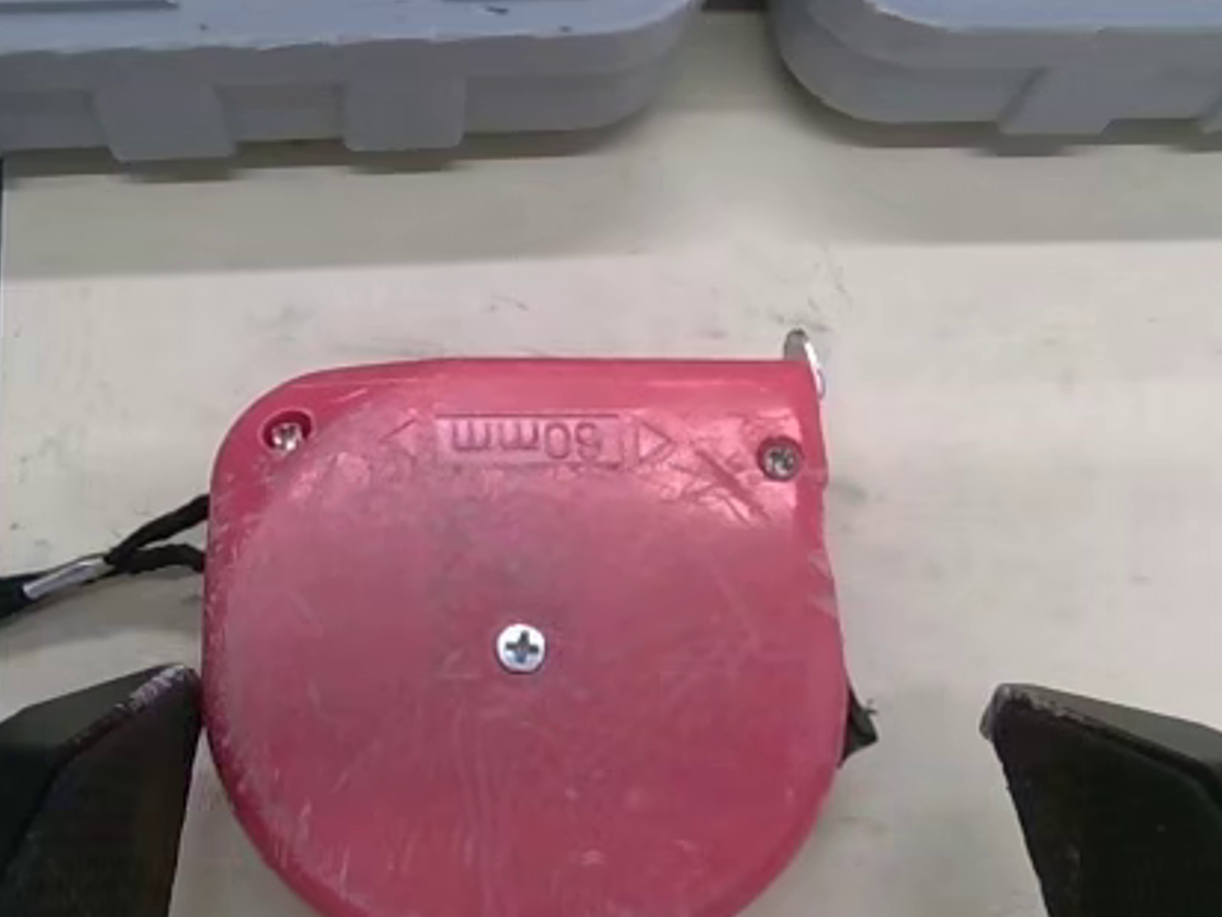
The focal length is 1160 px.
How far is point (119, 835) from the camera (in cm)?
8.2
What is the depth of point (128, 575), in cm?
11.3
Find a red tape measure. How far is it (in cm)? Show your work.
Location: (531, 678)
Endpoints: (206, 684), (841, 645)
Size in the image = √((841 - 206)² + (684 - 645)²) = 636 px
True size ≈ 5.2 cm
Depth = focal length · true size / size in the image = 1160 · 5.2 / 636 = 9.5 cm
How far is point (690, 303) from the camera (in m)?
0.126
